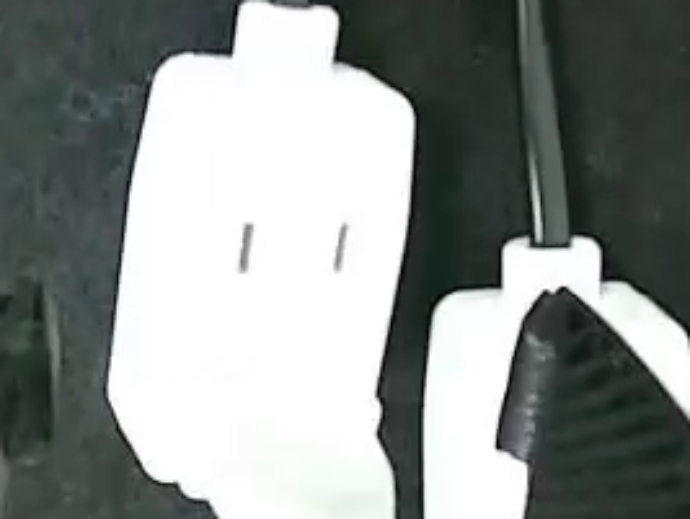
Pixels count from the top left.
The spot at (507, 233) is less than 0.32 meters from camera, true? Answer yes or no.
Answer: yes
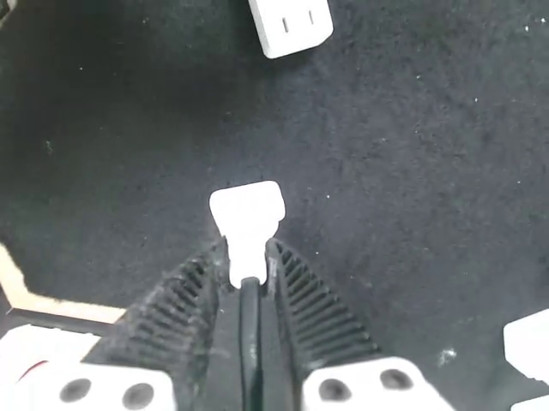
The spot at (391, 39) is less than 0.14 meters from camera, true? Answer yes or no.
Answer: no
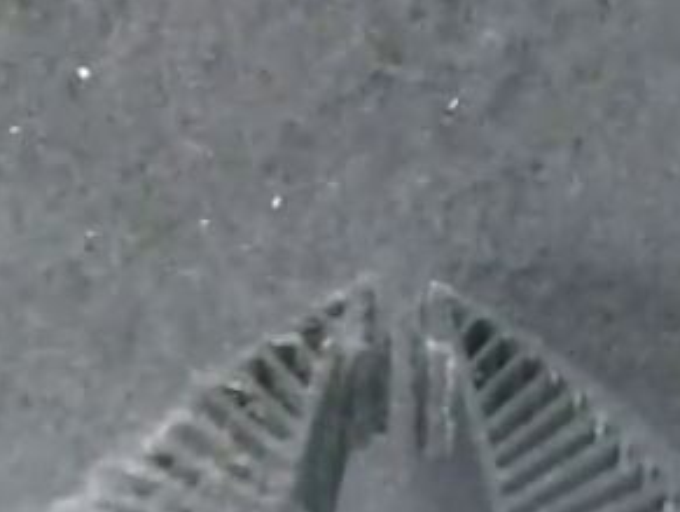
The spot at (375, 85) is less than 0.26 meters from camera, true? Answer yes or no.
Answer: yes
